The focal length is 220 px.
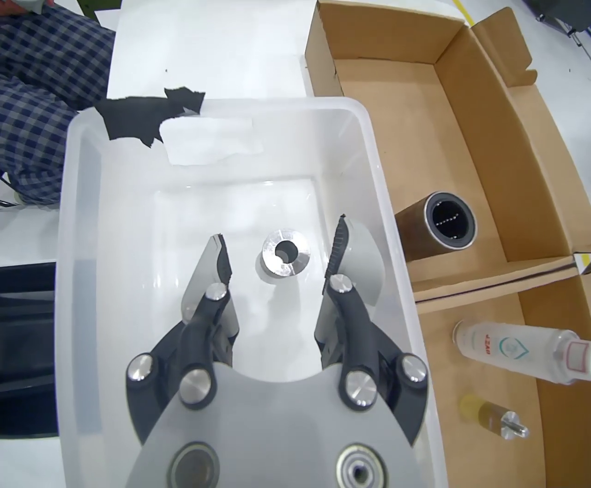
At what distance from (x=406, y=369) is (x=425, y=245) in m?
0.14

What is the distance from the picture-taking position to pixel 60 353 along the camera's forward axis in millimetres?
100

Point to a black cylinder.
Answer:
(437, 226)

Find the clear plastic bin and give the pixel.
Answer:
[369, 139]

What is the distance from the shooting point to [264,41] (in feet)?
0.94

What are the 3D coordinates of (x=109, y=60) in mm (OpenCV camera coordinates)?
(-332, -330, 384)

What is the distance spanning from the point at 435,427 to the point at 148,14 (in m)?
0.53

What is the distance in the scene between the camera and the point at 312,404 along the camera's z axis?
54 millimetres

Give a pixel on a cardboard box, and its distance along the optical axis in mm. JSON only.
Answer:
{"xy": [416, 139], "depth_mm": 274}

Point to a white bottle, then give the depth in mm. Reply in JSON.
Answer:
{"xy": [509, 347], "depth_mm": 166}

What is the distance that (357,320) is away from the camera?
76mm

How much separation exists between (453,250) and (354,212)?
0.284ft

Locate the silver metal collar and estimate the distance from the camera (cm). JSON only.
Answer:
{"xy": [286, 253], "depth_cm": 18.0}

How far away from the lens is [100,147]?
0.478 ft

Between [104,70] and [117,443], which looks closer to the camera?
[117,443]

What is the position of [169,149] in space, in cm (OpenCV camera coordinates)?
(-9.2, -6.7, 17.1)

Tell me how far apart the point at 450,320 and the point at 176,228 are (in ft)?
0.99

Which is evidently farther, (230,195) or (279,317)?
(230,195)

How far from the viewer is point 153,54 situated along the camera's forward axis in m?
0.27

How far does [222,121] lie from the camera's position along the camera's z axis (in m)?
0.15

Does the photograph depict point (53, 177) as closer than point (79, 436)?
No

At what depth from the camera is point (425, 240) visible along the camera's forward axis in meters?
0.17
